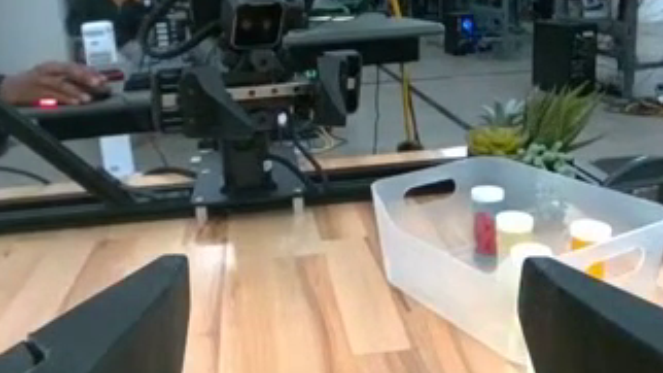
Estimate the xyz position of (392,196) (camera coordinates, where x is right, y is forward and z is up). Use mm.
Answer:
(50, 567, -8)

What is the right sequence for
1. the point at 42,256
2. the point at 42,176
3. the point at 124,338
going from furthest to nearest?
the point at 42,176
the point at 42,256
the point at 124,338

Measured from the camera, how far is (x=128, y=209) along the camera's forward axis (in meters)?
0.73

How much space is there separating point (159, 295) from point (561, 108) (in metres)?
0.66

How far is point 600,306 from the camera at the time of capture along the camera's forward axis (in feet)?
0.28

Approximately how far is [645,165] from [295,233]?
362 mm

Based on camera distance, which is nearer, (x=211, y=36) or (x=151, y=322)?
(x=151, y=322)

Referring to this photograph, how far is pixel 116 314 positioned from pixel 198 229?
0.63 meters

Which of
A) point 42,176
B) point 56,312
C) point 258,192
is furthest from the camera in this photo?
point 42,176

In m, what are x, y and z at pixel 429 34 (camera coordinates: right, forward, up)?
(0.183, 1.256, 0.288)

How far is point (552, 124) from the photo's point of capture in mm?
688

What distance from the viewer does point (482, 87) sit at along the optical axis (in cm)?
471.5

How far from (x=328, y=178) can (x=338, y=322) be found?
301 mm

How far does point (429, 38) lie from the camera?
1.27 m

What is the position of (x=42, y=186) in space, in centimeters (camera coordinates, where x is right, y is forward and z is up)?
(-37.0, 83.2, 0.0)

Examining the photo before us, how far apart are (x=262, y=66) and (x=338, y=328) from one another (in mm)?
226

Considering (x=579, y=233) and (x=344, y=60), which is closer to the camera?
(x=579, y=233)

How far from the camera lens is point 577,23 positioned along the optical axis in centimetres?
467.2

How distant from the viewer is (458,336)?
477 millimetres

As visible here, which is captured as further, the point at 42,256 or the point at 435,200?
the point at 42,256

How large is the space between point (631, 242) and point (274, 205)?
0.40 metres

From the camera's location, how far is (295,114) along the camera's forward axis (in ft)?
1.93

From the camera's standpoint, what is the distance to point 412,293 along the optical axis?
53.4 cm
